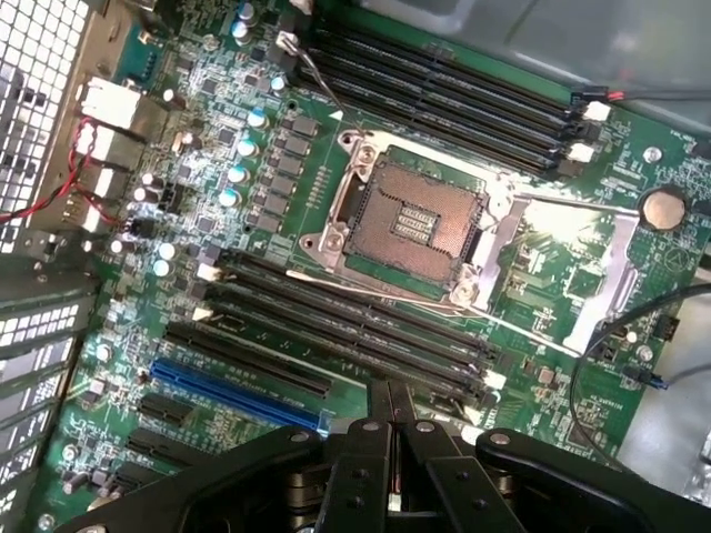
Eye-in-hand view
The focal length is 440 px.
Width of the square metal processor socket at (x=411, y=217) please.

5.9cm

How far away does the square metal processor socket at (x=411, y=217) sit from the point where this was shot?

22.2cm

